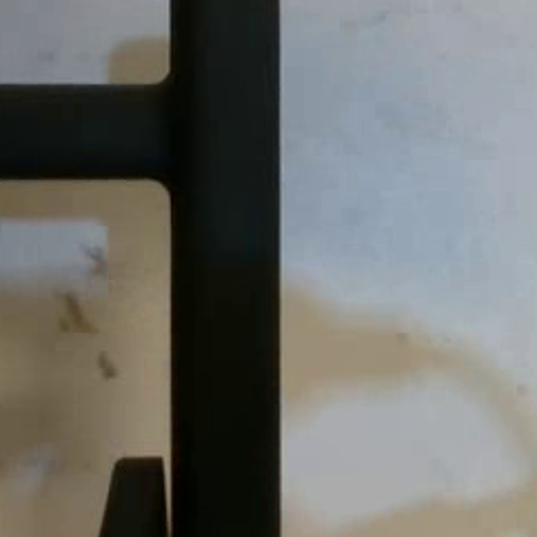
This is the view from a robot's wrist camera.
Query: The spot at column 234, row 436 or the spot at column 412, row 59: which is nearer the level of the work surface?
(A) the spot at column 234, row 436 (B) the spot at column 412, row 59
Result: (B)
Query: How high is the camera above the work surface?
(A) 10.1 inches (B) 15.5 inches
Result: (A)
